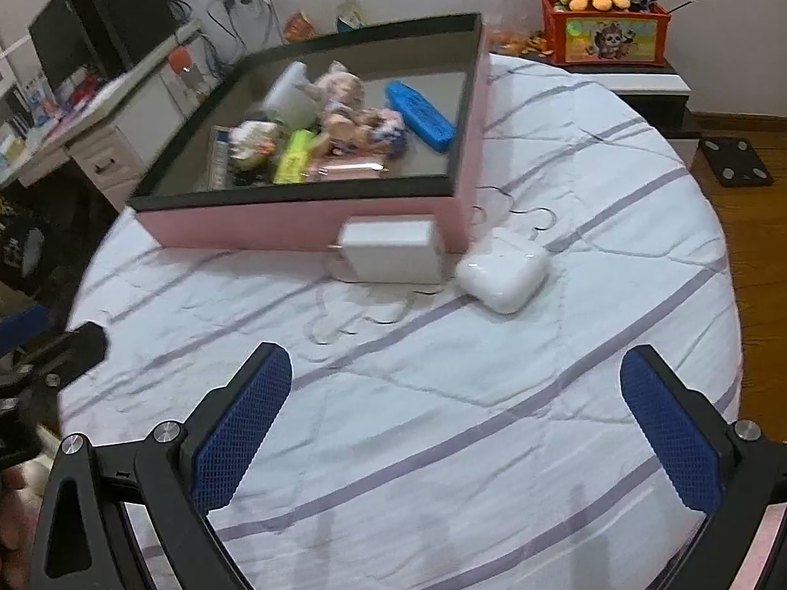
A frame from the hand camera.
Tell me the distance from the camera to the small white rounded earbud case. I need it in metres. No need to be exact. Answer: About 0.20 m from the camera.
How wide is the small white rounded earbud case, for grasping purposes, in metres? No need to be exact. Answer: About 0.04 m.
